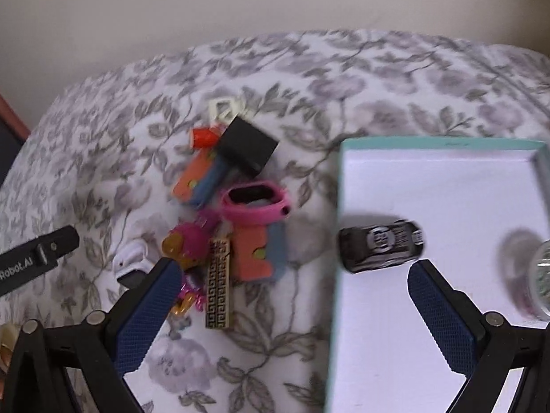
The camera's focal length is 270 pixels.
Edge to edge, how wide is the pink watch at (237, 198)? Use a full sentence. The real width of the pink watch at (237, 198) is roughly 5.7 cm.
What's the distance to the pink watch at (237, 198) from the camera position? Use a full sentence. The pink watch at (237, 198) lies at roughly 24.6 cm from the camera.
